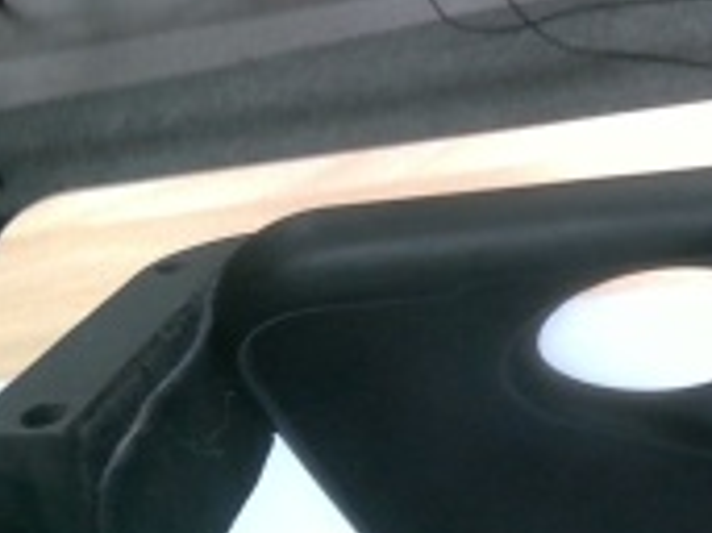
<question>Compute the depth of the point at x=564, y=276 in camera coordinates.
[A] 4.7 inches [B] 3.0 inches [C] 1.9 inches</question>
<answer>B</answer>
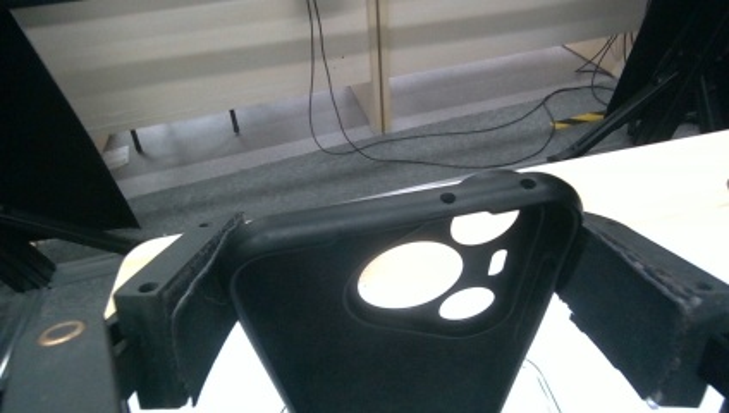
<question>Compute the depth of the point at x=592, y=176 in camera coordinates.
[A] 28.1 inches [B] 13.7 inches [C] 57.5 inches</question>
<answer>B</answer>
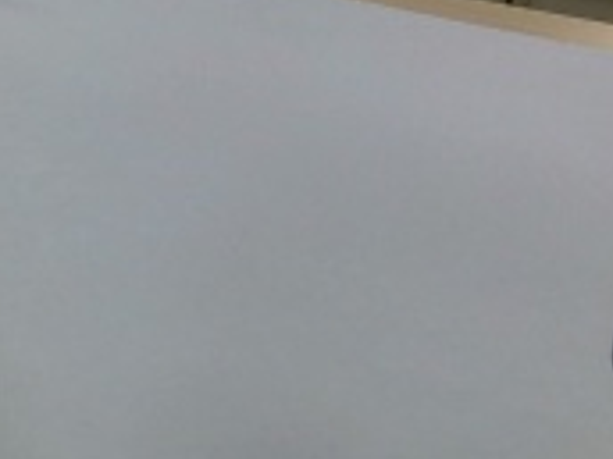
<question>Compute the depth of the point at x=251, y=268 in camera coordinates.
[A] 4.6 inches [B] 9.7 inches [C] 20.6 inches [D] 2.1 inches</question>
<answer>B</answer>
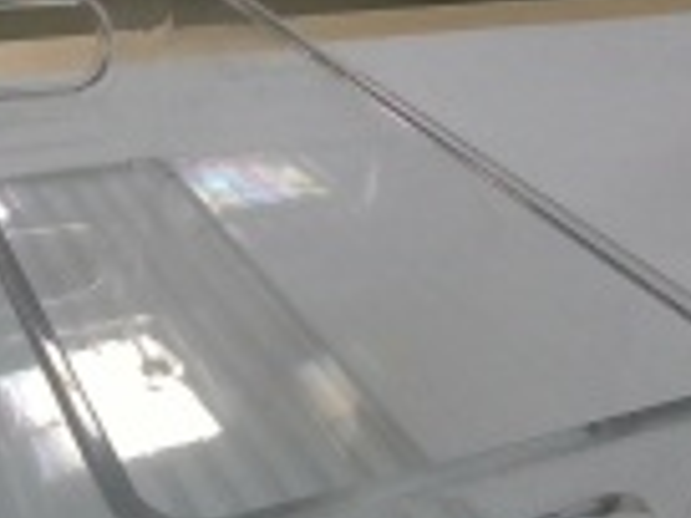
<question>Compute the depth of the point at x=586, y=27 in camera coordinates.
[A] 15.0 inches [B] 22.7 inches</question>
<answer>B</answer>
